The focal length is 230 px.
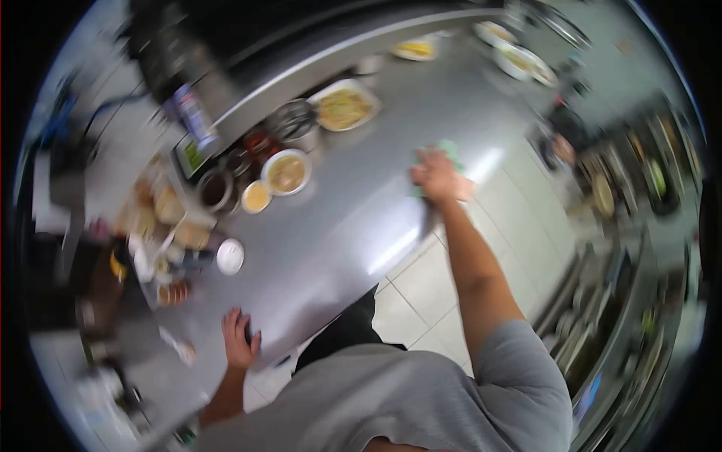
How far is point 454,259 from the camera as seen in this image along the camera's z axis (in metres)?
0.394

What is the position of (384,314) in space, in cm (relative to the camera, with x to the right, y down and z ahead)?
(12.2, 49.0, 130.6)

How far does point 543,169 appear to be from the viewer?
1436 millimetres

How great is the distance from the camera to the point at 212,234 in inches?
19.73

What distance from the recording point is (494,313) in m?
0.249

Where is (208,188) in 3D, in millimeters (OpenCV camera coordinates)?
(-367, -101, 445)

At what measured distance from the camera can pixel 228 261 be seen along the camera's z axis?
1.582 feet

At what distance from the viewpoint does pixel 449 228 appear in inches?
16.97

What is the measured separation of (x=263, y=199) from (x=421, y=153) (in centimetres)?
39.4

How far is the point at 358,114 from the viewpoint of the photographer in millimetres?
523

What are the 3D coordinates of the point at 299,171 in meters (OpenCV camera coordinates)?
(-0.144, -0.134, 0.489)

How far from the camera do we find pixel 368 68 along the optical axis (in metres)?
0.583

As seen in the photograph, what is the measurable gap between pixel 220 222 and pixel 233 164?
0.509ft

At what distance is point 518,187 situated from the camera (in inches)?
58.26
